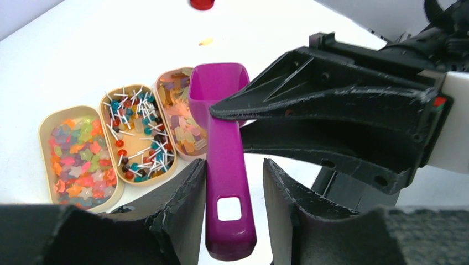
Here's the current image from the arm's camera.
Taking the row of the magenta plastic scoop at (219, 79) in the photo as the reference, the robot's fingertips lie below it.
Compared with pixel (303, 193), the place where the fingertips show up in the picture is higher.
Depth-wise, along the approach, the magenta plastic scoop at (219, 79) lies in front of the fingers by 11 cm.
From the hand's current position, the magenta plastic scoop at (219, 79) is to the left.
